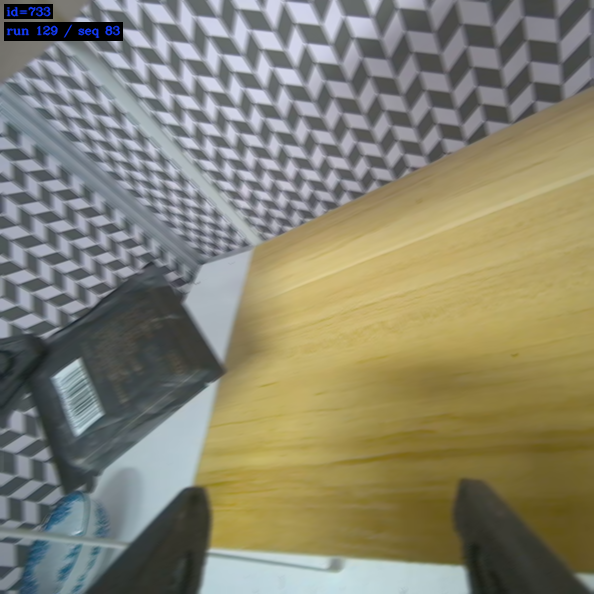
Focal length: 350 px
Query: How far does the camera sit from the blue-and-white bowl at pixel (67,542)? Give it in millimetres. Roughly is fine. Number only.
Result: 70
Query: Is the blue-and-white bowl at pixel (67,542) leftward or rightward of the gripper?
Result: left
